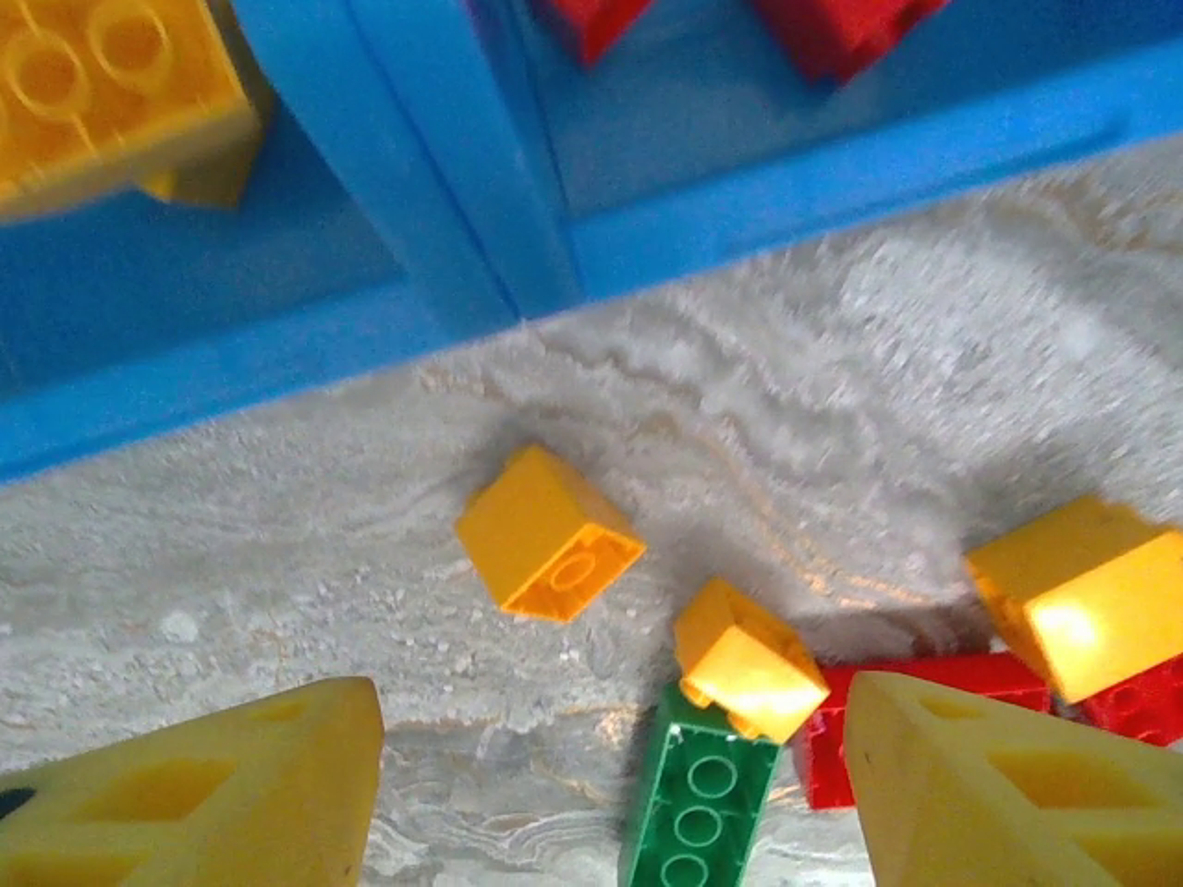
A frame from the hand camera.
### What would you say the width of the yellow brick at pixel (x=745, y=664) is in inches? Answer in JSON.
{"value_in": 1.6}

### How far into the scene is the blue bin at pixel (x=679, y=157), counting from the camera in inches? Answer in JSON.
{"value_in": 7.0}

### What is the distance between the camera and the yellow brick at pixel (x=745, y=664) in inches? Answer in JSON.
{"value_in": 7.0}

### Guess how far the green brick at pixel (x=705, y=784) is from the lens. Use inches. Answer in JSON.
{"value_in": 7.8}

